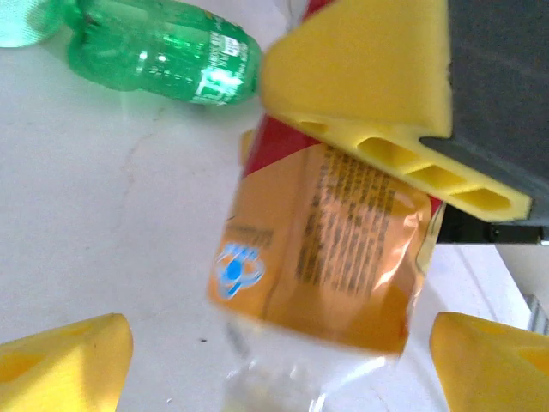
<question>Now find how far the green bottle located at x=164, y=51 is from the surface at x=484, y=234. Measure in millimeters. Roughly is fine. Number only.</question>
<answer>184</answer>
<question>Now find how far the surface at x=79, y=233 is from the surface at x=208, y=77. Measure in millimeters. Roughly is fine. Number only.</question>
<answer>119</answer>
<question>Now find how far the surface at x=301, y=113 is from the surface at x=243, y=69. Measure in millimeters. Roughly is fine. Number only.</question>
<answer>174</answer>
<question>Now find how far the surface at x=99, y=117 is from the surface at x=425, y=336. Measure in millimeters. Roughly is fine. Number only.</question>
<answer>335</answer>
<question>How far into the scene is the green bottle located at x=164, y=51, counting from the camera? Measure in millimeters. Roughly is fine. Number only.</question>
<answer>192</answer>
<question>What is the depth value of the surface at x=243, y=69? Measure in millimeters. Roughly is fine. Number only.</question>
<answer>224</answer>
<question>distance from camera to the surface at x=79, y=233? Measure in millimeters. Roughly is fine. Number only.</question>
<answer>170</answer>
